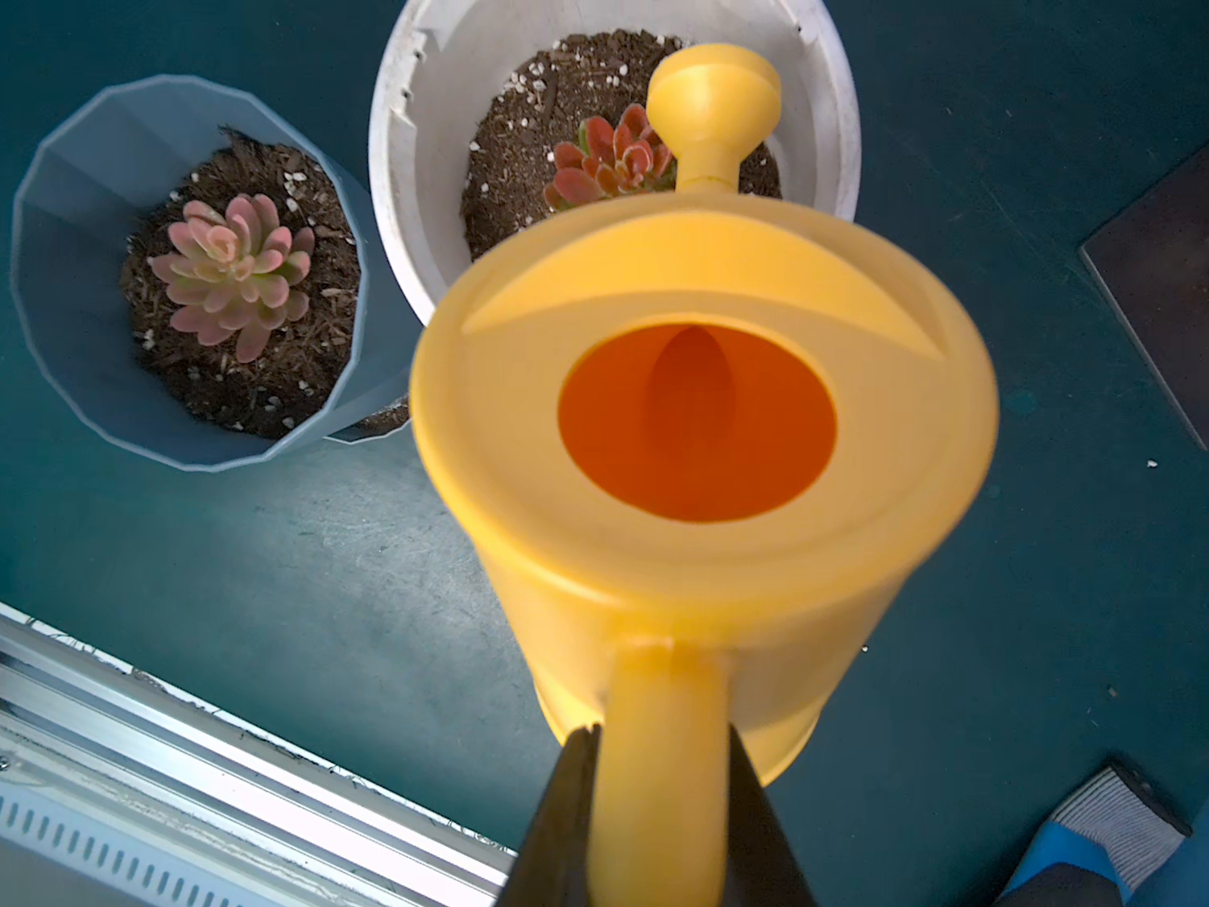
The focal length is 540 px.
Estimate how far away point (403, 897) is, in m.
0.38
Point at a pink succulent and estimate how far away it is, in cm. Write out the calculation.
Pixel: (236, 263)
Endpoints: (196, 338), (275, 206)
Apparent size = √((275 − 196)² + (338 − 206)²) = 154 px
Real size ≈ 6.3 cm
Distance from the camera = focal length × real size ÷ apparent size = 540 × 6.3 ÷ 154 = 22.1 cm
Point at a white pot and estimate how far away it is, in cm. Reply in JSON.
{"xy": [456, 48], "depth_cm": 19.4}
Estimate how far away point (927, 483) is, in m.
0.07
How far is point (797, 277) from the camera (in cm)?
9.6
